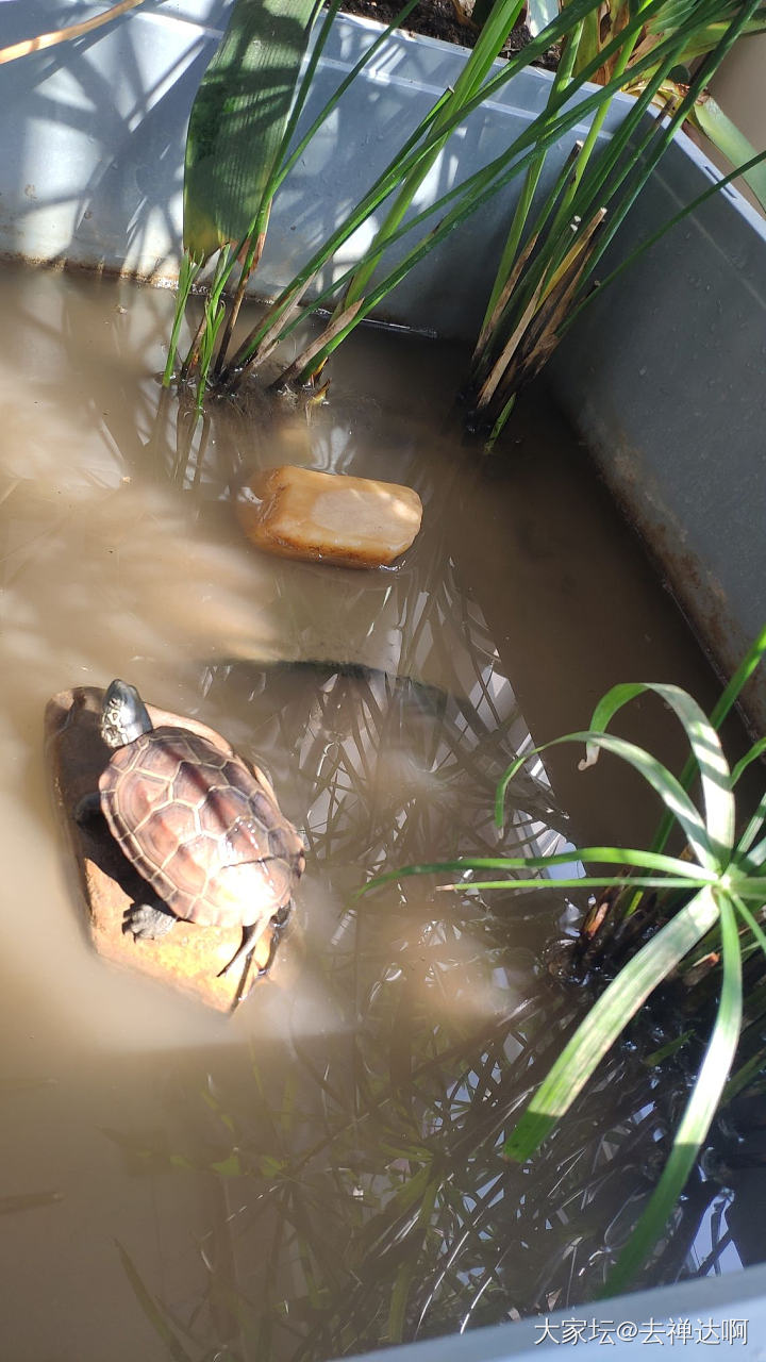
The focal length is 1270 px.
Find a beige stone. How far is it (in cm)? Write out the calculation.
Location: (116, 871)
Edges: (53, 698), (219, 1011)
Span in pixels = √((219 − 53)² + (1011 − 698)²) = 354 px
Actual span ≈ 19.3 cm
Distance = focal length × actual span ÷ span in pixels = 1270 × 19.3 ÷ 354 = 69.2 cm
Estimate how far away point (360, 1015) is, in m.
0.69
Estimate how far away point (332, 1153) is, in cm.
63.5
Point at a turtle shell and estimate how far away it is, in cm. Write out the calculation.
Location: (202, 830)
Edges: (120, 748), (278, 909)
Span in pixels = √((278 − 120)² + (909 − 748)²) = 226 px
Actual span ≈ 12.1 cm
Distance = focal length × actual span ÷ span in pixels = 1270 × 12.1 ÷ 226 = 68.0 cm
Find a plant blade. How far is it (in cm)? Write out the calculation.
Location: (693, 1113)
Edges: (621, 1290), (733, 911)
Span in pixels = √((733 − 621)² + (1290 − 911)²) = 395 px
Actual span ≈ 15.5 cm
Distance = focal length × actual span ÷ span in pixels = 1270 × 15.5 ÷ 395 = 49.8 cm
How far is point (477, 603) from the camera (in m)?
0.94
